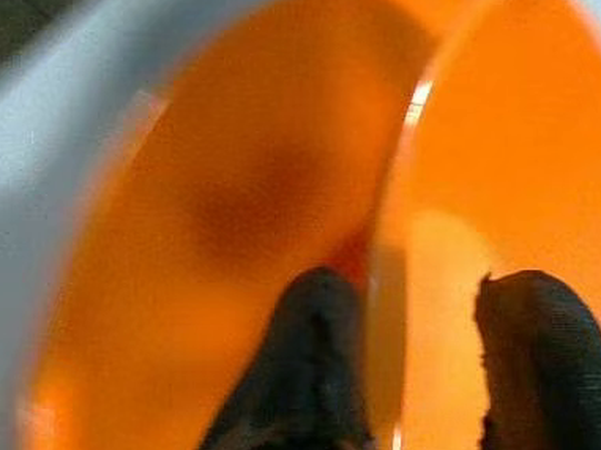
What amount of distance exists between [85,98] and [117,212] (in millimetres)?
37

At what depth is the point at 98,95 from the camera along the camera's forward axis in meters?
0.158

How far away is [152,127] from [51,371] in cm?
5.3

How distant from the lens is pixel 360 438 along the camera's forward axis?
2.59 inches

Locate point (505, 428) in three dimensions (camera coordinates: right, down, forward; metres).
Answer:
(0.024, 0.024, 0.074)

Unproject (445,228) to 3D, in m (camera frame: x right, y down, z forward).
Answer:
(0.043, 0.001, 0.188)

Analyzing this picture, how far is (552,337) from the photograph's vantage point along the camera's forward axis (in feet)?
0.234

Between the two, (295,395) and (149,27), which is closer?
(295,395)

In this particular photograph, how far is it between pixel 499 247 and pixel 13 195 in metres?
0.136

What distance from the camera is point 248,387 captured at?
0.236 ft

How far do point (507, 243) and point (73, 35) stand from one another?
136 millimetres

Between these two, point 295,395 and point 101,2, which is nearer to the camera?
point 295,395

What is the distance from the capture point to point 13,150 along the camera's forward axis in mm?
147

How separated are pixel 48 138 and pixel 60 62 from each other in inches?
0.74

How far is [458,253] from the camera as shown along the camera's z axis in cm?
19.0

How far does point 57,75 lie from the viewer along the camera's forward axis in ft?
0.508

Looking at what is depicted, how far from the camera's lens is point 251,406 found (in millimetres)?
69

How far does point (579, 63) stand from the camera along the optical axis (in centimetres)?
18.5

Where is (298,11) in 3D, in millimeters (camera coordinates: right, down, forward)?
(0, -53, 163)
